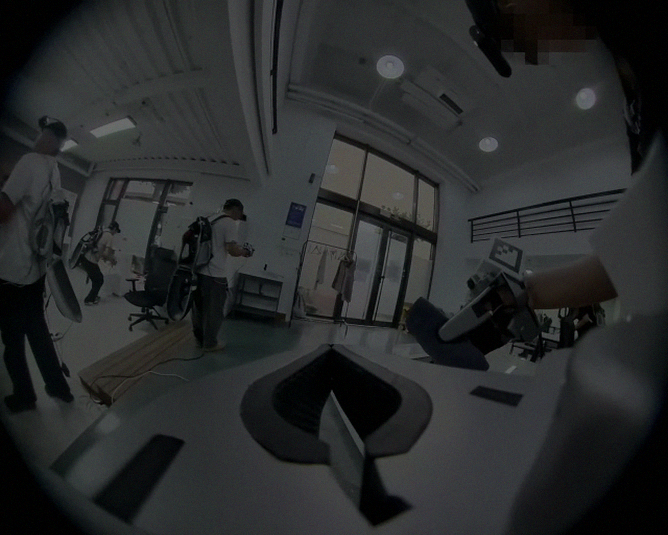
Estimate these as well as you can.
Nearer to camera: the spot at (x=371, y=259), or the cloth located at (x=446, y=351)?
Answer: the cloth located at (x=446, y=351)
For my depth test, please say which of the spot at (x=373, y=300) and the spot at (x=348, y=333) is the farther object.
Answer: the spot at (x=373, y=300)
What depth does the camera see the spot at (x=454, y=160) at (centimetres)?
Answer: 354 cm
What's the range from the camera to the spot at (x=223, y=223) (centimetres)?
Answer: 125 cm
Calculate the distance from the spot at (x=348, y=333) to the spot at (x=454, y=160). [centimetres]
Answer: 579 cm
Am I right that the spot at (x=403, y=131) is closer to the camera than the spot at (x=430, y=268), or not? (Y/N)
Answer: Y
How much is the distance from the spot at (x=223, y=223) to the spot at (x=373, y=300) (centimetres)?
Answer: 306 cm
